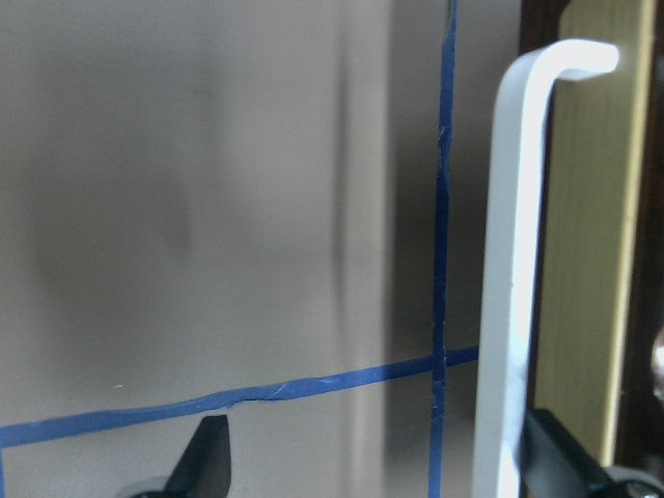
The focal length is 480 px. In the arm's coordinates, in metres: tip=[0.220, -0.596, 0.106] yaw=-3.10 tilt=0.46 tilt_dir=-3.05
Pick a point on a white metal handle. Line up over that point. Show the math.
White metal handle: at (568, 59)
Spot straight below the gripper: (269, 343)
Error right in the picture ~ 0.040 m
Error up in the picture ~ 0.110 m
Picture right, in the arm's axes = (cos(yaw), sin(yaw)) = (cos(-3.10), sin(-3.10)) = (-0.999, -0.042)
Picture up, in the arm's axes = (-sin(yaw), cos(yaw)) = (0.042, -0.999)
Move = error right * picture right + error up * picture up = 0.040 * (-0.999, -0.042) + 0.110 * (0.042, -0.999) = (-0.035, -0.112) m
Goal = tip + move = (0.220, -0.596) + (-0.035, -0.112) = (0.185, -0.708) m
Distance to move = sqrt((-0.035)**2 + (-0.112)**2) = 0.117 m
Lined up before moving (within 0.02 m)? 0.117 >= 0.02, so no
